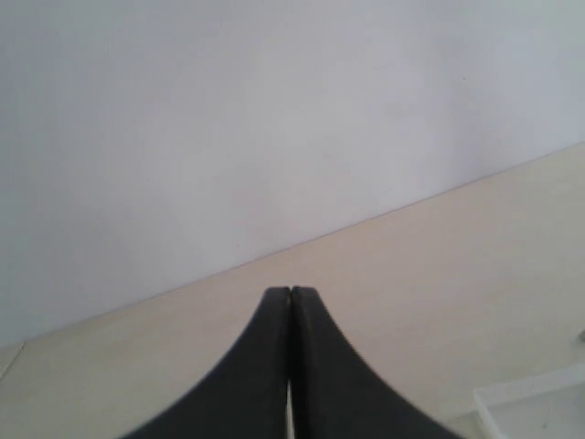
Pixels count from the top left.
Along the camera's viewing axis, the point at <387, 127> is 66.8cm out.
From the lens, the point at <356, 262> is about 60.6cm away.
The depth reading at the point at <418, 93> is 65.6cm.
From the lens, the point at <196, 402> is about 6.7cm away.
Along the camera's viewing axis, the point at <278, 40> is 60.1cm out.
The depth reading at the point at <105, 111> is 60.0cm.
